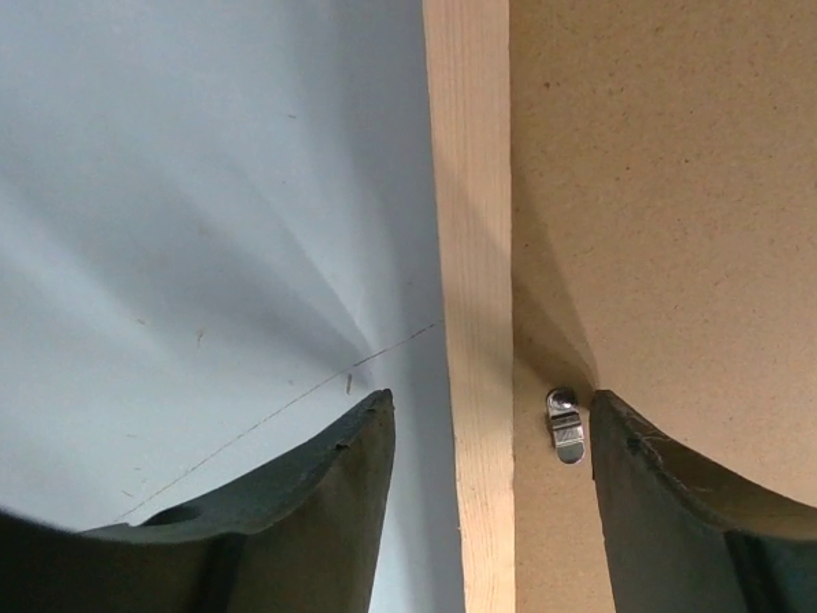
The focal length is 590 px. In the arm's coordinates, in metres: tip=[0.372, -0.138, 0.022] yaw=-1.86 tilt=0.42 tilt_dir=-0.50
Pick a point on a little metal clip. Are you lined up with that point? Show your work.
Little metal clip: pixel (567, 430)
Going straight down, the gripper lands at: (490, 404)
Offset right in the image ≈ 0.020 m
Offset up in the image ≈ -0.012 m
Image right, in the arm's axes = (cos(yaw), sin(yaw)) = (cos(-1.86), sin(-1.86)) = (-0.285, -0.958)
Image up, in the arm's axes = (-sin(yaw), cos(yaw)) = (0.958, -0.285)
Move = offset right × image right + offset up × image up = 0.020 × (-0.285, -0.958) + (-0.012) × (0.958, -0.285) = (-0.017, -0.016) m
Target = tip + move = (0.372, -0.138) + (-0.017, -0.016) = (0.355, -0.154) m
Length of the move = √((-0.017)² + (-0.016)²) = 0.023 m
Lined up (within 0.02 m)? 0.023 ≥ 0.02, so no
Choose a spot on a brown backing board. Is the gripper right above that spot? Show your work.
Brown backing board: pixel (793, 163)
Going straight down, the gripper lands at: (490, 404)
Offset right in the image ≈ 0.067 m
Offset up in the image ≈ 0.059 m
Image right, in the arm's axes = (cos(yaw), sin(yaw)) = (cos(-1.86), sin(-1.86)) = (-0.285, -0.958)
Image up, in the arm's axes = (-sin(yaw), cos(yaw)) = (0.958, -0.285)
Move = offset right × image right + offset up × image up = 0.067 × (-0.285, -0.958) + 0.059 × (0.958, -0.285) = (0.037, -0.081) m
Target = tip + move = (0.372, -0.138) + (0.037, -0.081) = (0.409, -0.219) m
Length of the move = √(0.037² + (-0.081)²) = 0.089 m
Lined up (within 0.02 m)? 0.089 ≥ 0.02, so no
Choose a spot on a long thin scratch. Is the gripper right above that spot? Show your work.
Long thin scratch: pixel (434, 324)
Going straight down, the gripper lands at: (490, 404)
Offset right in the image ≈ -0.014 m
Offset up in the image ≈ 0.018 m
Image right, in the arm's axes = (cos(yaw), sin(yaw)) = (cos(-1.86), sin(-1.86)) = (-0.285, -0.958)
Image up, in the arm's axes = (-sin(yaw), cos(yaw)) = (0.958, -0.285)
Move = offset right × image right + offset up × image up = -0.014 × (-0.285, -0.958) + 0.018 × (0.958, -0.285) = (0.021, 0.008) m
Target = tip + move = (0.372, -0.138) + (0.021, 0.008) = (0.393, -0.130) m
Length of the move = √(0.021² + 0.008²) = 0.022 m
Lined up (within 0.02 m)? 0.022 ≥ 0.02, so no
